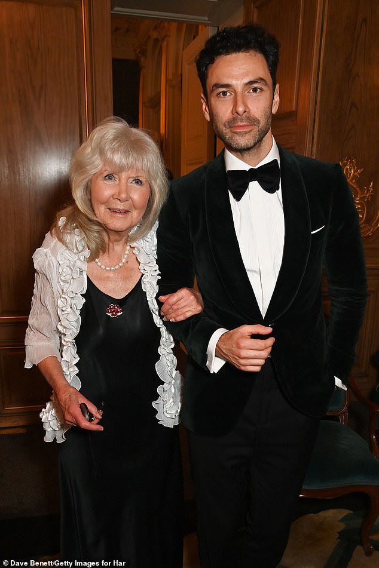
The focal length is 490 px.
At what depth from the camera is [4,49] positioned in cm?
314

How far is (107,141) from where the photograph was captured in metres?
1.56

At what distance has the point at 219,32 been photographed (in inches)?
60.7

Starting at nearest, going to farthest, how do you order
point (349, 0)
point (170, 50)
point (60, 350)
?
point (60, 350)
point (349, 0)
point (170, 50)

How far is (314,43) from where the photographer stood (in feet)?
10.3

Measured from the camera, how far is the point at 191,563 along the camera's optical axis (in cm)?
223

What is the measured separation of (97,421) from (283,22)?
3.01 m

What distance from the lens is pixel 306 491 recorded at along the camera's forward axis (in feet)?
7.01

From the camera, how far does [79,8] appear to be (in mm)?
3205

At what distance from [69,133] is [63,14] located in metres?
0.75

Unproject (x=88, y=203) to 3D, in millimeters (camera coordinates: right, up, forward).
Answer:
(-339, 272, 1637)

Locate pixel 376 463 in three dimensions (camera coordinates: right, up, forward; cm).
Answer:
(83, -80, 216)

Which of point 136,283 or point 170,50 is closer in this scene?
point 136,283

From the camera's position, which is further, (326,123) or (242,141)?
(326,123)

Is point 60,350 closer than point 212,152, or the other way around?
point 60,350

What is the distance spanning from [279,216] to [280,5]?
97.1 inches

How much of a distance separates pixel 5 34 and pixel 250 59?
7.68 feet

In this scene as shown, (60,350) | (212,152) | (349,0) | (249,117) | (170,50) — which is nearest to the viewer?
(249,117)

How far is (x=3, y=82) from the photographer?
3.19 metres

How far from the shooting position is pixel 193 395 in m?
1.66

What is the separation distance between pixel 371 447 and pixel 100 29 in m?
3.09

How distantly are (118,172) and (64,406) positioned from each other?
0.77m

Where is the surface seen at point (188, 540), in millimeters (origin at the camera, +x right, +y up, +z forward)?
(-7, -1257, 2383)
